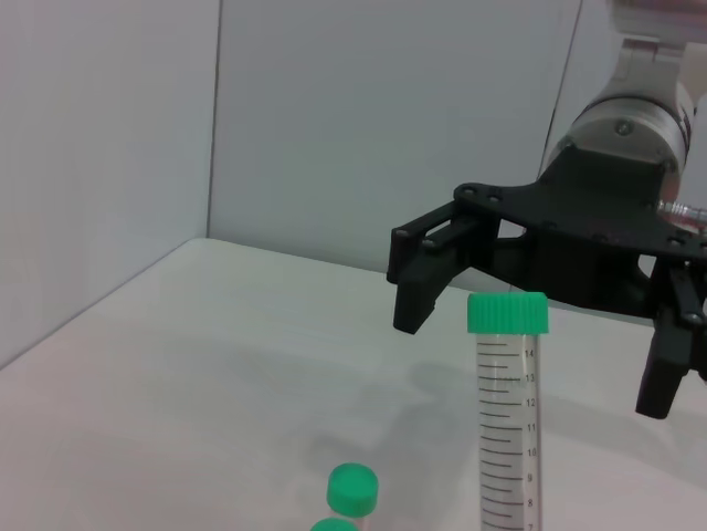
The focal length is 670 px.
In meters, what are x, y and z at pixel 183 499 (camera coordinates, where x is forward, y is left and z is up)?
(0.418, 0.100, -0.142)

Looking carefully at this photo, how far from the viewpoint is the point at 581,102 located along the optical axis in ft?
2.447

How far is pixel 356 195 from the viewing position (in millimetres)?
830

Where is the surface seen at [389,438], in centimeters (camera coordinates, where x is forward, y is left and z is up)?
(50.9, -3.3, -12.8)

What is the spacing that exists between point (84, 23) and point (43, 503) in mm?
361

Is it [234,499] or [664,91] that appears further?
[234,499]

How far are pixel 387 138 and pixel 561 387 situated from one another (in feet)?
1.157

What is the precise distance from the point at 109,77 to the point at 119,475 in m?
0.341

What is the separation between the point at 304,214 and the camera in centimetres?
85.1

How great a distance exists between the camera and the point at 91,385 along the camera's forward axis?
516mm

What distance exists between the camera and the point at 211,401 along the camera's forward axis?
521 millimetres

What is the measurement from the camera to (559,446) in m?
0.532

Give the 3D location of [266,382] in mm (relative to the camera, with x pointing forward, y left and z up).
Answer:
(557, 66, -94)

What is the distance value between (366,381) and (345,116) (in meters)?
0.356

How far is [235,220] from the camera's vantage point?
87.3 cm

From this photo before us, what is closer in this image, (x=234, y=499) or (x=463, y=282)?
(x=234, y=499)

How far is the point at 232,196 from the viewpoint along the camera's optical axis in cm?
86.3

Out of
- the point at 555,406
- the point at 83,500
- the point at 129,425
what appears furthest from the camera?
the point at 555,406

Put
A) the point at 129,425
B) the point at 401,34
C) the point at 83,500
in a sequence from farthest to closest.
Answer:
the point at 401,34, the point at 129,425, the point at 83,500

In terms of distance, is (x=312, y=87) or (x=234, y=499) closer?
(x=234, y=499)

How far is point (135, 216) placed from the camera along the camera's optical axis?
26.89 inches

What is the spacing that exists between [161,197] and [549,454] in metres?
0.468

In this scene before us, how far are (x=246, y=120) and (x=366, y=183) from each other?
166mm
